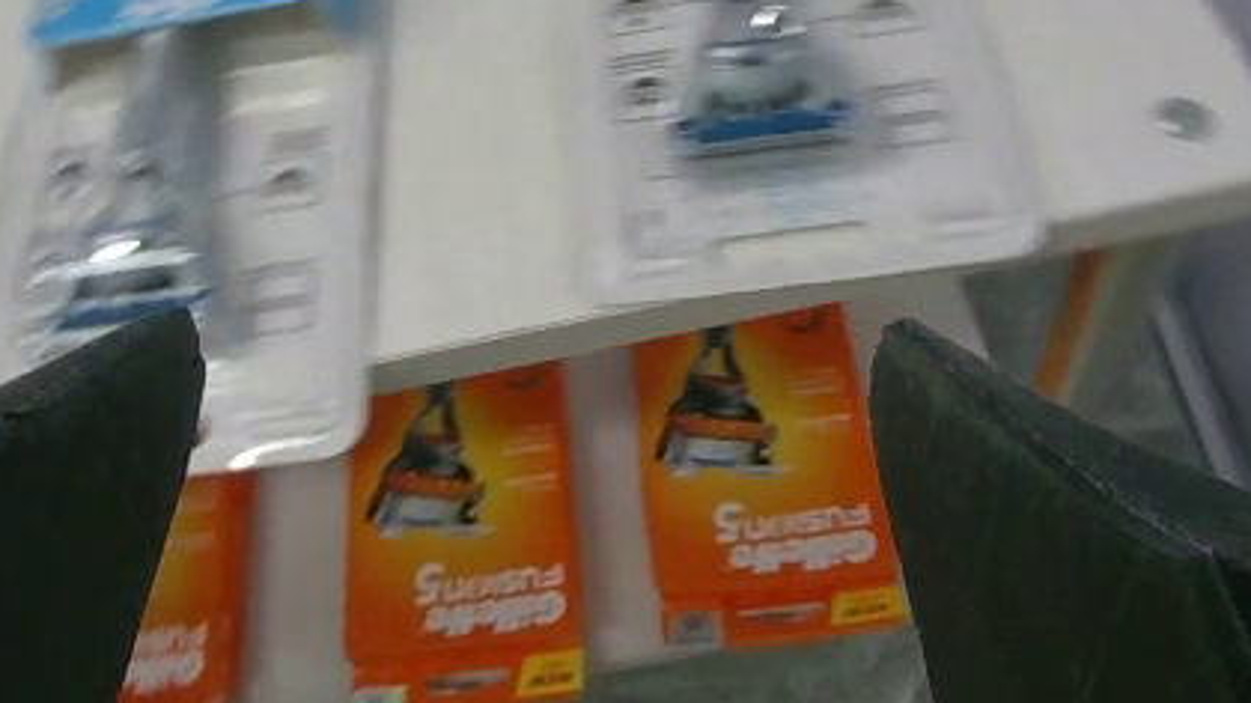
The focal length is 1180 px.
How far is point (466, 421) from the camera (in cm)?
53.9
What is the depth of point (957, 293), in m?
0.561
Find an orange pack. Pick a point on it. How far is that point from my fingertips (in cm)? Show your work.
Where the fingertips would meet: at (525, 345), depth ~ 14.9 cm
Orange pack: at (463, 546), depth ~ 50.5 cm
Ahead = object depth - fingertip depth = 50.5 - 14.9 = 35.6 cm
Right of the fingertips ~ -4.0 cm
Down from the fingertips ~ 13.1 cm
Straight-line distance = sqrt(ahead**2 + right**2 + down**2) = sqrt(35.6**2 + (-4.0)**2 + 13.1**2) = 38.1 cm
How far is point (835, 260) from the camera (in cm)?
25.9
